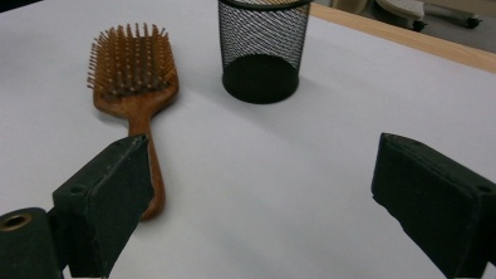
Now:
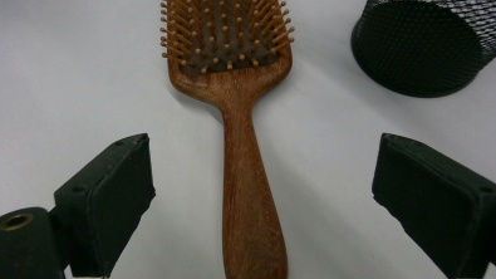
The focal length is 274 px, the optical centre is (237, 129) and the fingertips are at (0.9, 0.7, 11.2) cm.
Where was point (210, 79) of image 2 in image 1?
[121, 101]
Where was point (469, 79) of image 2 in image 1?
[292, 92]
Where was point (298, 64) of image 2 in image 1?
[186, 93]
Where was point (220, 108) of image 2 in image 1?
[127, 117]
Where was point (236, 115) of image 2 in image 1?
[137, 121]
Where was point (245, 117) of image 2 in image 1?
[144, 122]
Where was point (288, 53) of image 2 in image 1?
[175, 84]
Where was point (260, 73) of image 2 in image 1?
[156, 95]
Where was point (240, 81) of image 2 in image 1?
[142, 100]
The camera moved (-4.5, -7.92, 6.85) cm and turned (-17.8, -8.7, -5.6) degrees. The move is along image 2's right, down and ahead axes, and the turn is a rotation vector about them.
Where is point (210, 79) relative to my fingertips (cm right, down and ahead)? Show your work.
Match in image 1: (121, 101)
Lens distortion: small
Corrected for the turn = (121, 101) rotated by (17.8, 8.7, 5.6) degrees = (167, 3)
Parallax in y = 3 - 79 = -76 px
Pixels from centre = 3 - 129 = -126 px
Depth = (focal length · move down - pixels from centre · move ahead) / parallax = (274 · (-7.92) - (-126) · 6.85) / (-76) = (-2170.08 - (-863.1)) / (-76) = -1306.98 / (-76) = 17.2 cm
Right of the camera = (x - centre x) · depth / focal length = (210 - 237) · 17.2 / 274 = -1.7 cm
Down from the camera = (y - centre y) · depth / focal length = (79 - 129) · 17.2 / 274 = -3.1 cm
Offset = (right, down, depth) - fingertips = (-1.7, -3.1, 17.2) - (0.9, 0.7, 11.2) = (-2.6, -3.8, 6.0) cm
Between the fingers? no
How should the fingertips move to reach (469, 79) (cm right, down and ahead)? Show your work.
Match in image 1: (292, 92)
Lens distortion: small
Corrected for the turn = (292, 92) rotated by (17.8, 8.7, 5.6) degrees = (354, 3)
Parallax in x = 354 - 469 = -115 px
Pixels from centre = 354 - 237 = 117 px
Depth = (focal length · move right - pixels from centre · move ahead) / parallax = (274 · (-4.5) - 117 · 6.85) / (-115) = (-1233 - 801.45) / (-115) = -2034.45 / (-115) = 17.7 cm
Right of the camera = (x - centre x) · depth / focal length = (469 - 237) · 17.7 / 274 = 15.0 cm
Down from the camera = (y - centre y) · depth / focal length = (79 - 129) · 17.7 / 274 = -3.2 cm
Offset = (right, down, depth) - fingertips = (15.0, -3.2, 17.7) - (0.9, 0.7, 11.2) = (14.1, -3.9, 6.5) cm
Between the fingers? no
